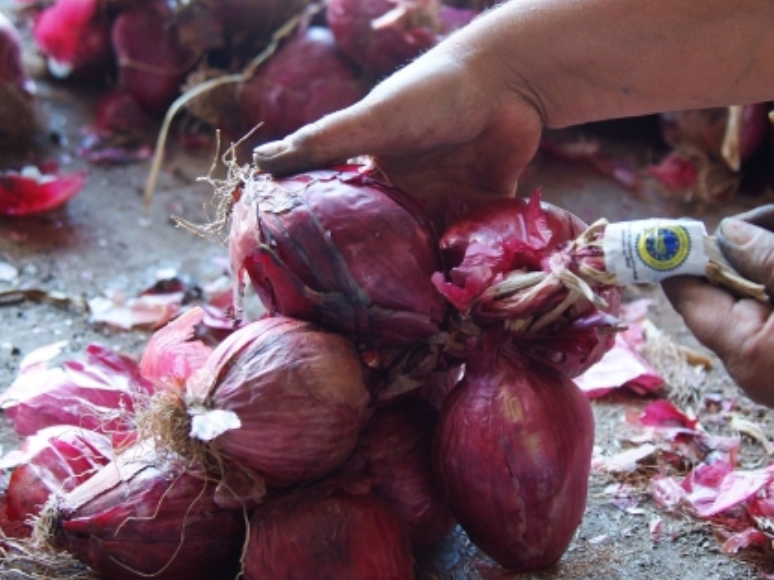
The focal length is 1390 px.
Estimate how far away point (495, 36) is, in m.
0.669
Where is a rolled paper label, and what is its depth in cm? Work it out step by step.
Position in the image: (654, 250)
Opposite edges: (603, 252), (704, 246)
Size in pixels = sqrt((704 - 603)^2 + (252 - 246)^2) = 101 px
Actual size ≈ 4.0 cm
Distance from the camera = focal length * actual size / size in pixels = 1390 * 4.0 / 101 = 55.0 cm
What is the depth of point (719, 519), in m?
0.669
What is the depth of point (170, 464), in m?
0.597
